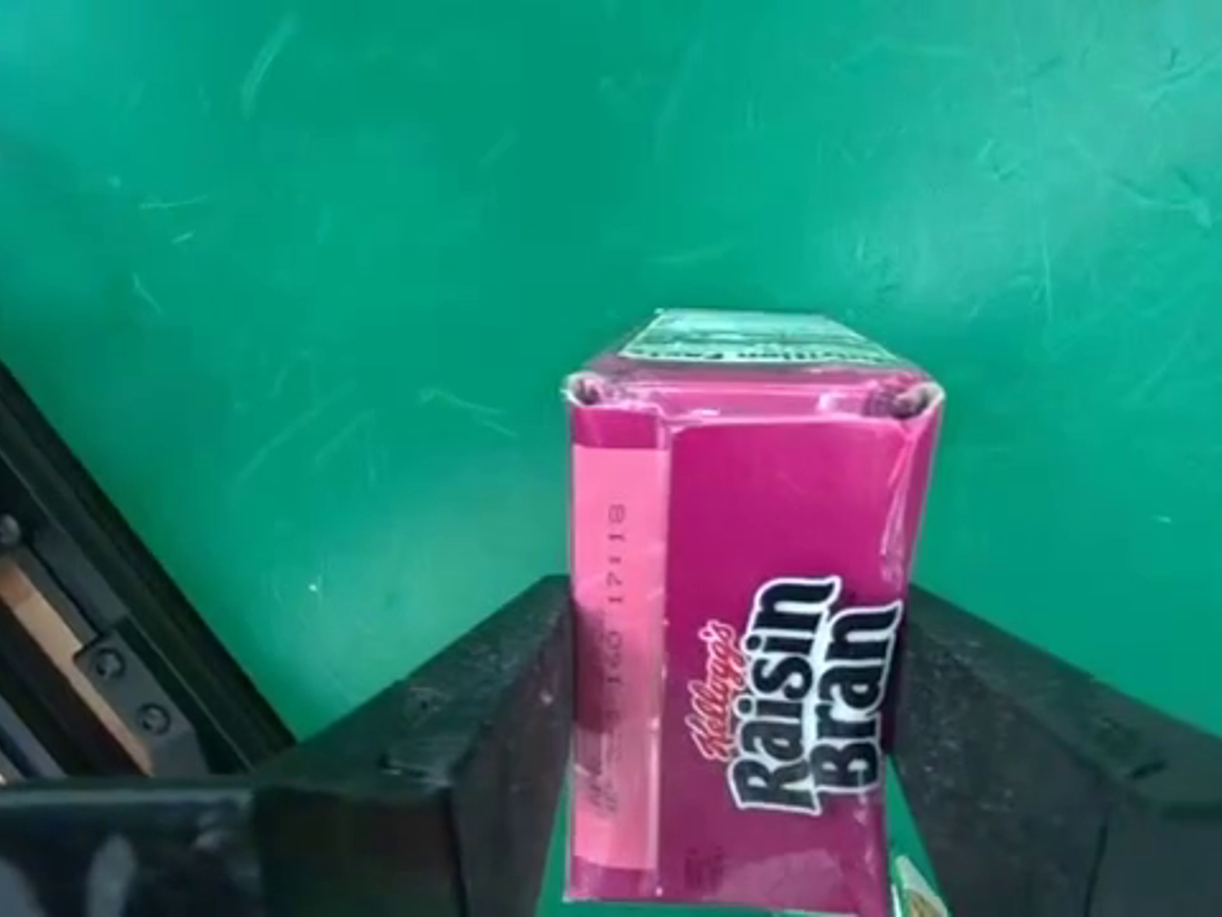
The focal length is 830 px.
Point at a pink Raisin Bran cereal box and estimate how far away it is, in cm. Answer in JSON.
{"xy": [744, 612], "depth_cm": 9.6}
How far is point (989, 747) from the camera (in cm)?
7.5
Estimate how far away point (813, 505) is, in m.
0.093
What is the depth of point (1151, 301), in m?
0.200
